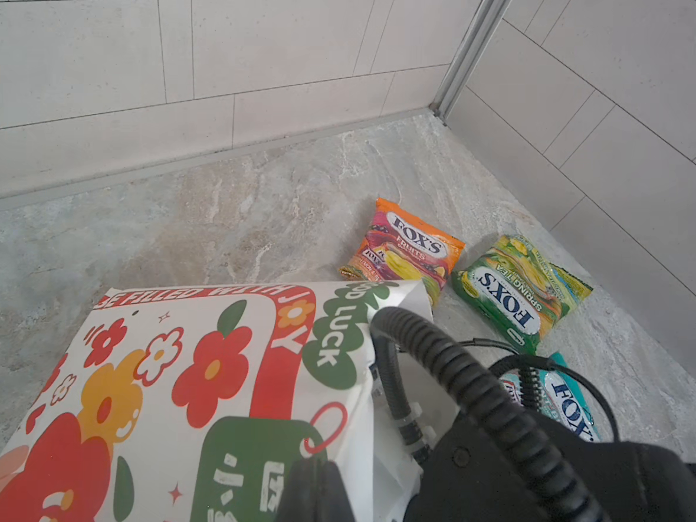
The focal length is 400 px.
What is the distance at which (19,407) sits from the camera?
326mm

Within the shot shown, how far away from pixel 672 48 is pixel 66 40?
2.422ft

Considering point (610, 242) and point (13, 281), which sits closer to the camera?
point (13, 281)

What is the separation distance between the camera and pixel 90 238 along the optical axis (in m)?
0.434

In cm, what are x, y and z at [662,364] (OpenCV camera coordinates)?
(42.8, 13.2, 59.2)

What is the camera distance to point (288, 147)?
0.623 meters

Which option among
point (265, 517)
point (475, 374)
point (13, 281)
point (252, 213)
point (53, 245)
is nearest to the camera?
point (475, 374)

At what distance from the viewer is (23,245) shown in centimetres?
40.4

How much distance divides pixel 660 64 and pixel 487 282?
361 millimetres

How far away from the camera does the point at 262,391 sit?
175mm

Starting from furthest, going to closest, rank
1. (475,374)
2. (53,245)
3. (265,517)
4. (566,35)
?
(566,35) → (53,245) → (265,517) → (475,374)

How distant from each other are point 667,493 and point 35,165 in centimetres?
59.8

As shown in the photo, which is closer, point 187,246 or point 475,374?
point 475,374

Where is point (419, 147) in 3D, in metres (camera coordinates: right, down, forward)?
(0.125, -0.192, 0.727)

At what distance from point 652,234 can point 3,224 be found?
0.878 m

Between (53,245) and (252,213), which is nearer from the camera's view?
(53,245)

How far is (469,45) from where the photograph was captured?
0.751 meters

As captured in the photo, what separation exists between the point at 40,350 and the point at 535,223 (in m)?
0.710

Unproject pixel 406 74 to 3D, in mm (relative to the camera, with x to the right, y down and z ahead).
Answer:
(101, -318, 726)

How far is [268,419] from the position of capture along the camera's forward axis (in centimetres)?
16.6

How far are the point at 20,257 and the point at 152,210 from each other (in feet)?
0.476

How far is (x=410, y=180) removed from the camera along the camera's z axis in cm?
66.7

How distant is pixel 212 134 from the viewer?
571 millimetres
